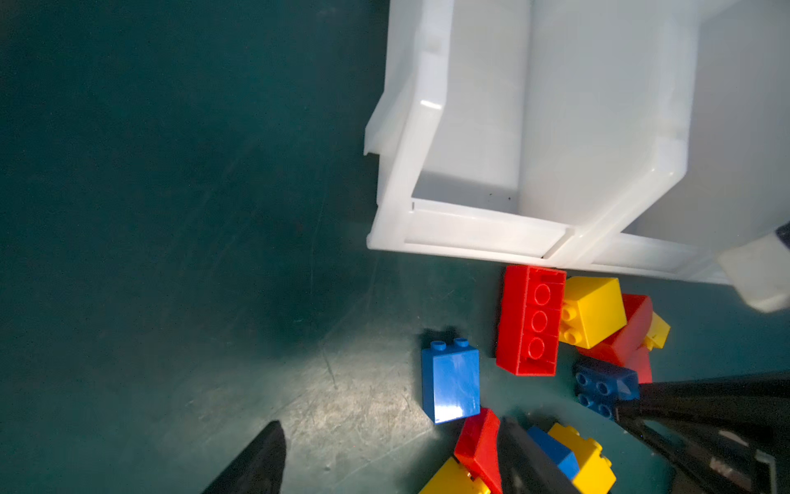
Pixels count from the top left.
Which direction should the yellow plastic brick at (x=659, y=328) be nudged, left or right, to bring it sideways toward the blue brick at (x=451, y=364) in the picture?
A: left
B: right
A
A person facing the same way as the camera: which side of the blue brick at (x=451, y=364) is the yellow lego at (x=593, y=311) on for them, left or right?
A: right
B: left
A
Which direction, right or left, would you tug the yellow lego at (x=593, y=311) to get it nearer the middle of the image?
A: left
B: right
A
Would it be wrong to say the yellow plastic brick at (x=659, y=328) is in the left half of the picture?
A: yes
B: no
A
